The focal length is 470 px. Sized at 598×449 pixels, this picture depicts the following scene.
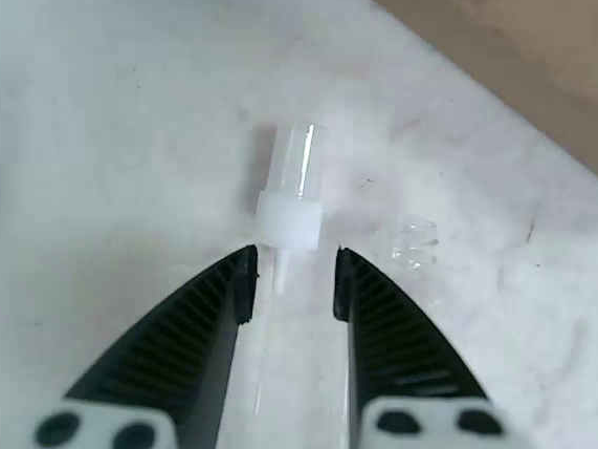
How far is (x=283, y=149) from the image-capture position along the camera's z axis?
171 mm

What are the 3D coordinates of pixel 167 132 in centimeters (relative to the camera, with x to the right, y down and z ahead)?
(-5.0, -3.5, 17.8)

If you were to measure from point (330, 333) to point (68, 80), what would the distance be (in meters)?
0.14

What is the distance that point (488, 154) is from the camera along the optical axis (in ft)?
0.56

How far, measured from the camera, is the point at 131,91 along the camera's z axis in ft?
0.58

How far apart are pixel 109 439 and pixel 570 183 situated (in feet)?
0.54

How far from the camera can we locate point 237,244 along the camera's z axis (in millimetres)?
182

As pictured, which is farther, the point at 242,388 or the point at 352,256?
the point at 242,388

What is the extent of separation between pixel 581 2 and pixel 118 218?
0.18 meters

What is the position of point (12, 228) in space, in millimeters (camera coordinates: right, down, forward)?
(-111, 1, 182)

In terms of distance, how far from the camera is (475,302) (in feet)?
0.57

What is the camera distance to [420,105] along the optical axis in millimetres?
170

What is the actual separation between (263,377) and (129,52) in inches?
5.23

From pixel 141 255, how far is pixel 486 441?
145mm

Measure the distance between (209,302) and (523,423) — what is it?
5.40 inches

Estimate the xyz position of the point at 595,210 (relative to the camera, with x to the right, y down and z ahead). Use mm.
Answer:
(105, -5, 169)

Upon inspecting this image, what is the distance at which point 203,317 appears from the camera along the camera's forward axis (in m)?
0.11

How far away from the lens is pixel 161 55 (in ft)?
0.57

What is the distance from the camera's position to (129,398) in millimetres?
83
